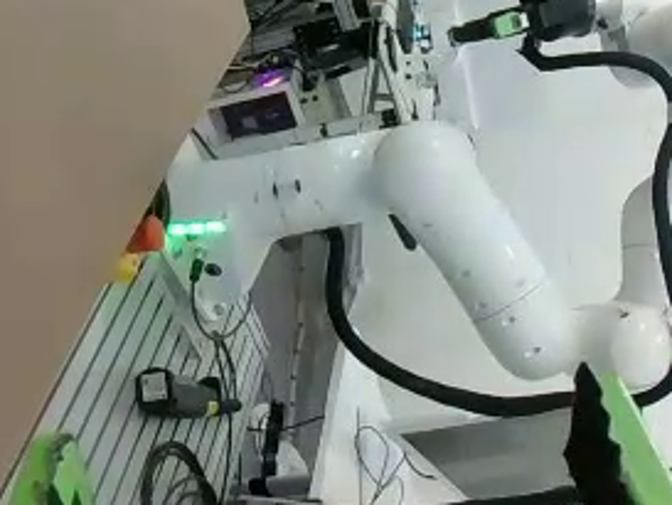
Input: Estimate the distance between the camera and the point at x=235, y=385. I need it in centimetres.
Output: 126.9 cm
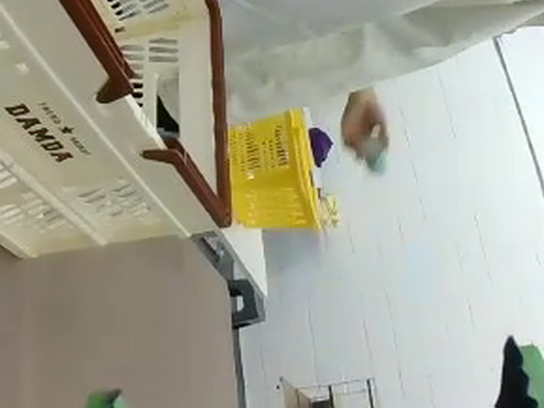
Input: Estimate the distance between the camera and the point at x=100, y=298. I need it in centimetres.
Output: 77.7 cm
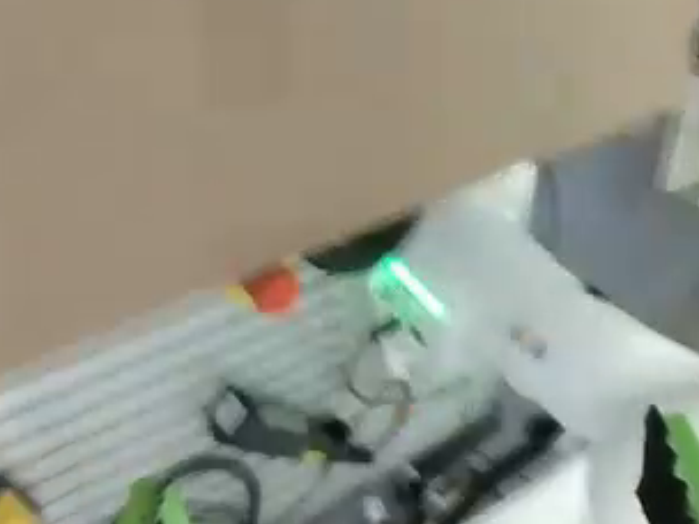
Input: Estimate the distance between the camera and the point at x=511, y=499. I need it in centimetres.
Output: 107.5 cm
